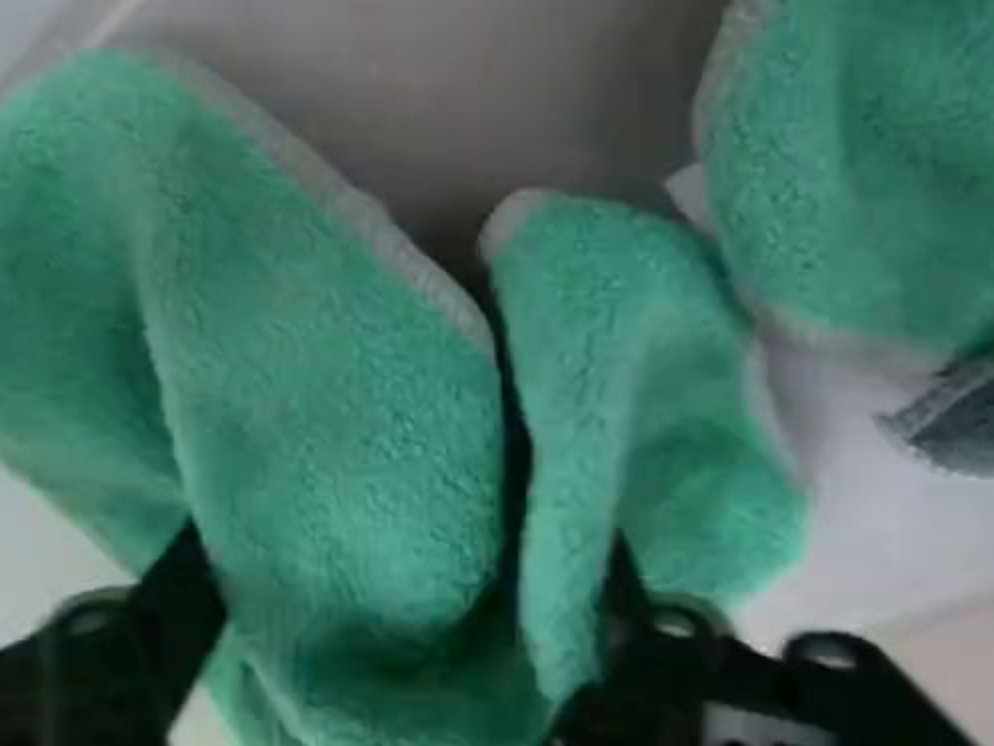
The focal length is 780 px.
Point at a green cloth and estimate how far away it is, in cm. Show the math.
Position in the image: (151, 303)
Opposite edges: (64, 65), (589, 625)
Span in pixels = √((589 - 64)² + (625 - 65)²) = 768 px
True span ≈ 11.9 cm
Depth = focal length × true span / span in pixels = 780 × 11.9 / 768 = 12.1 cm
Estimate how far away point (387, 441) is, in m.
0.120
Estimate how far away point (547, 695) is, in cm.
11.5
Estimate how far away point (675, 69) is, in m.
0.135
